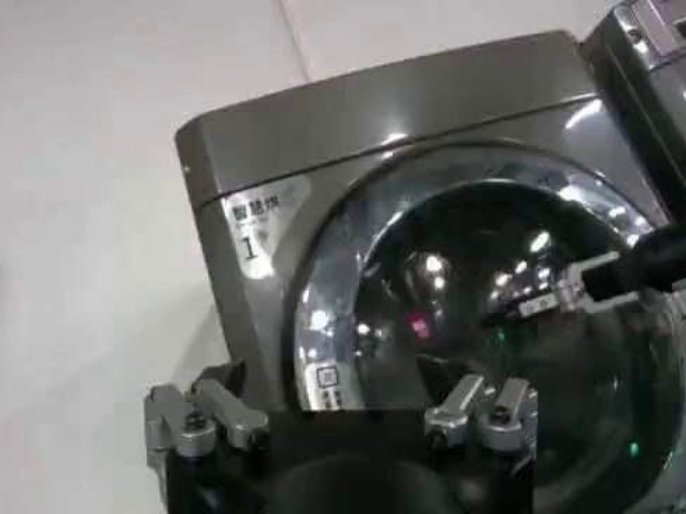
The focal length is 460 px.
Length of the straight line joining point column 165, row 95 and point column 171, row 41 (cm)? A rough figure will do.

25 centimeters

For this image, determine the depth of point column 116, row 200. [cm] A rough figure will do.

154 centimeters

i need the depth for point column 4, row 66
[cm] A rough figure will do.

166 centimeters

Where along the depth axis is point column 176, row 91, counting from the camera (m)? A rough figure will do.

1.70 meters

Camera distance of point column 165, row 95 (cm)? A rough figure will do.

169 centimeters

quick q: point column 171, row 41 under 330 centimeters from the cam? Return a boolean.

true

